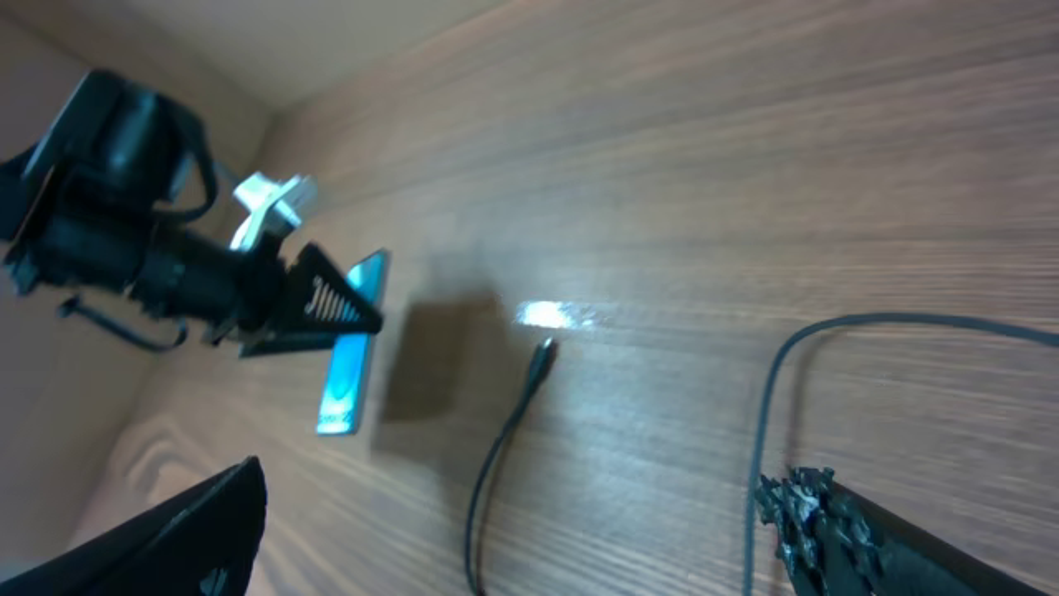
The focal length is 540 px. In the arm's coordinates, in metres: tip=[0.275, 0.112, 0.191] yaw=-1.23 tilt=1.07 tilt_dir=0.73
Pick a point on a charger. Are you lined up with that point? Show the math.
Charger: pixel (540, 365)
Where the gripper would land if it went straight down: (784, 558)
Offset right in the picture ≈ -0.129 m
Offset up in the picture ≈ 0.123 m
Picture right, in the arm's axes = (cos(yaw), sin(yaw)) = (cos(-1.23), sin(-1.23)) = (0.334, -0.942)
Picture up, in the arm's axes = (-sin(yaw), cos(yaw)) = (0.942, 0.334)
Move = offset right × picture right + offset up × picture up = -0.129 × (0.334, -0.942) + 0.123 × (0.942, 0.334) = (0.073, 0.163) m
New position = tip + move = (0.275, 0.112) + (0.073, 0.163) = (0.348, 0.275) m
Distance to move = √(0.073² + 0.163²) = 0.179 m
Lined up (within 0.02 m)? 0.179 ≥ 0.02, so no
